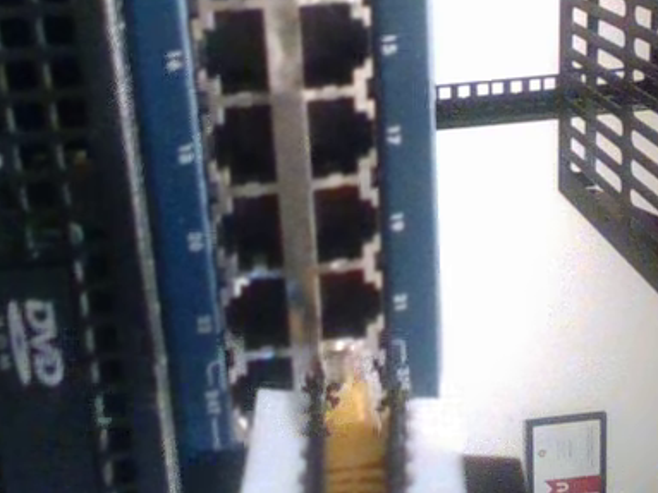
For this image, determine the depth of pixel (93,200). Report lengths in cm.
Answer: Approximately 14.8 cm.
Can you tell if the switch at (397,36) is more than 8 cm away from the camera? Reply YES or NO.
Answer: YES
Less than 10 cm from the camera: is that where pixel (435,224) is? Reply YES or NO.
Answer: NO
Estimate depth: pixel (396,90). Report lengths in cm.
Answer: Roughly 15.8 cm from the viewpoint.
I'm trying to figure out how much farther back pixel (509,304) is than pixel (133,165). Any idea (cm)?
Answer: Roughly 417.9 cm.
